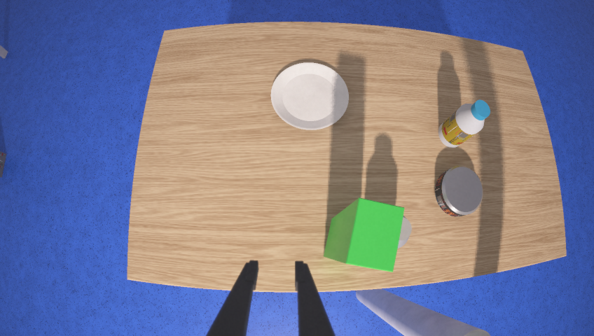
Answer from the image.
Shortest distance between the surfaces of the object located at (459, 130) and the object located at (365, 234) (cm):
21.9cm
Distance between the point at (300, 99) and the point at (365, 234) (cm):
31.8cm
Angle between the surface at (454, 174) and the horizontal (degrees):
1°
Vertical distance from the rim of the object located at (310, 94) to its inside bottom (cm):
0.8cm
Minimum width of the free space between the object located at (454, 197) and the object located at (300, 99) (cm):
19.8cm
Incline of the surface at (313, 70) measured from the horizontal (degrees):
24°
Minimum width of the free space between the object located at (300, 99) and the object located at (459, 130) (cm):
17.7cm
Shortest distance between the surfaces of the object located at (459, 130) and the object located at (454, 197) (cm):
4.2cm
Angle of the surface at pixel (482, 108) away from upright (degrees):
90°
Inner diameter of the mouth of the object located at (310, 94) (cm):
13.2cm
